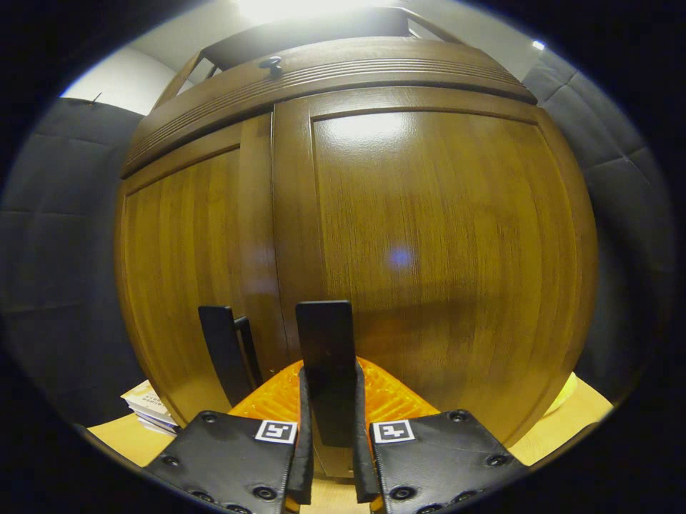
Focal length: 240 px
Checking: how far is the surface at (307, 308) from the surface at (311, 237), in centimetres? I get 6.0 cm.
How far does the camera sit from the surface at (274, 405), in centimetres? Depth: 7.9 cm.
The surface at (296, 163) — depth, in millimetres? Close to 154 mm.
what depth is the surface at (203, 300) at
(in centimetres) The camera is 17.6 cm from the surface at (203, 300).
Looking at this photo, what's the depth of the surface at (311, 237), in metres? 0.153 m or so.
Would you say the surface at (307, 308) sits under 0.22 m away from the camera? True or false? True.
